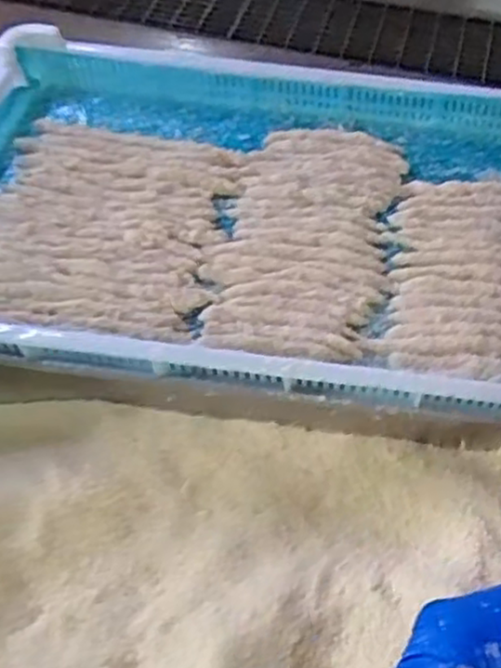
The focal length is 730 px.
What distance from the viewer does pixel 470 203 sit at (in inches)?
26.47

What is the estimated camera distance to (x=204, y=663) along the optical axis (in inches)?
18.75

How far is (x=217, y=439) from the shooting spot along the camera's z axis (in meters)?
0.574

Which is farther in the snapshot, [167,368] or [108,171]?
[108,171]

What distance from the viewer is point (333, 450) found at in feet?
1.848

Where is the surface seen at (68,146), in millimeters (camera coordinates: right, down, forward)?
(-172, -180, 755)

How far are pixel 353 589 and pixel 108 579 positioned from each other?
0.589 feet

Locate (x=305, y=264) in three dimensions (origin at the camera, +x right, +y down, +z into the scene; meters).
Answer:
(0.049, -0.059, 0.631)

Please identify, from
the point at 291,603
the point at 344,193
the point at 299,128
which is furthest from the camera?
the point at 299,128

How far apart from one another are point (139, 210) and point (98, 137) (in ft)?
0.426

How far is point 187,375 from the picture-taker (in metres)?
0.554

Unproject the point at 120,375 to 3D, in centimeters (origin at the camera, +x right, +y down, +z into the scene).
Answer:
(-9.6, 3.3, 56.8)

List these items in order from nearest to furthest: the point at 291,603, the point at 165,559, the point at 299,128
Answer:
1. the point at 291,603
2. the point at 165,559
3. the point at 299,128

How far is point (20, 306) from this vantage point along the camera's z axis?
2.040ft

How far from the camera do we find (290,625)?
49.1 cm

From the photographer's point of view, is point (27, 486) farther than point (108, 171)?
No

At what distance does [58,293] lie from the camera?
0.631 m

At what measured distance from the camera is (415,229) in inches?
25.98

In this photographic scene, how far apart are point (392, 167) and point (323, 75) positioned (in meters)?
0.137

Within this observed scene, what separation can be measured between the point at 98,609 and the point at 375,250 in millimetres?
368

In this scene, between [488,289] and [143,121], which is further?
[143,121]

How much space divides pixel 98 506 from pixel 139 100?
17.47 inches

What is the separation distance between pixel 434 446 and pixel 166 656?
0.810ft
